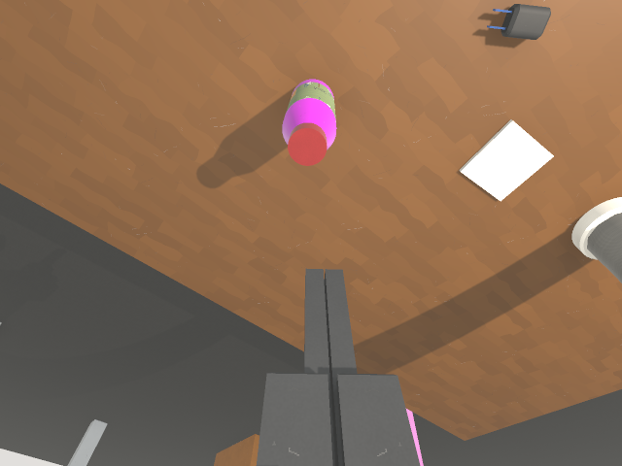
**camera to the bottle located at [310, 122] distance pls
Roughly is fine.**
25 cm

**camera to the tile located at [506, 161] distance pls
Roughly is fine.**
38 cm

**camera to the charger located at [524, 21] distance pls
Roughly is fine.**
29 cm

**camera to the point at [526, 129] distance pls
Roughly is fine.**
36 cm

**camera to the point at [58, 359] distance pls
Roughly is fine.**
214 cm

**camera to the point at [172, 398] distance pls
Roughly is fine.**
239 cm

